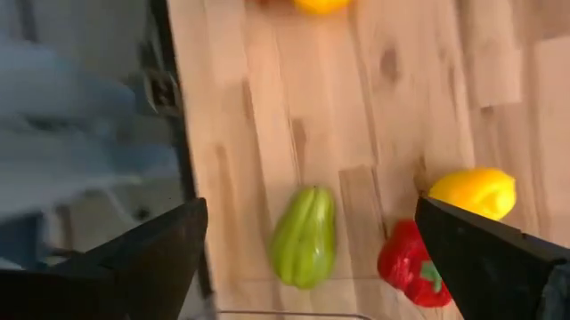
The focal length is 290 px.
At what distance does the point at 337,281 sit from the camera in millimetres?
327

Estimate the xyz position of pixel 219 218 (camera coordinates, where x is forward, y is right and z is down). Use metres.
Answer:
(0.366, -0.089, 0.072)

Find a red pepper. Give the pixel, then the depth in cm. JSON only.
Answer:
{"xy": [412, 266], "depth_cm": 23.5}

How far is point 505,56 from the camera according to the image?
0.865 ft

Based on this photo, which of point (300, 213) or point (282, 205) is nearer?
point (300, 213)

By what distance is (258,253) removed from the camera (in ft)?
1.160

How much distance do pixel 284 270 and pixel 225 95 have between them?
0.695ft

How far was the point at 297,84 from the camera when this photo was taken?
32.3 cm

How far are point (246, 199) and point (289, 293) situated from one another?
12.4 cm

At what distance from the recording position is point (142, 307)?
68 mm

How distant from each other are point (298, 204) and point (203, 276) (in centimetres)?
18.0

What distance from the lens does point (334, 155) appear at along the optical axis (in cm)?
31.7

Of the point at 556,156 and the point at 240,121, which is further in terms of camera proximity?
the point at 240,121

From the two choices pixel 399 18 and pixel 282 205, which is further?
pixel 282 205

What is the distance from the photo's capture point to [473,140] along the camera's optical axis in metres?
0.277

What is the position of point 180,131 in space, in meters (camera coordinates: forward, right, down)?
(0.373, -0.141, -0.039)

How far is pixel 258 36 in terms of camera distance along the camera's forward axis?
13.09 inches

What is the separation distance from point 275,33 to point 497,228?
0.305 meters
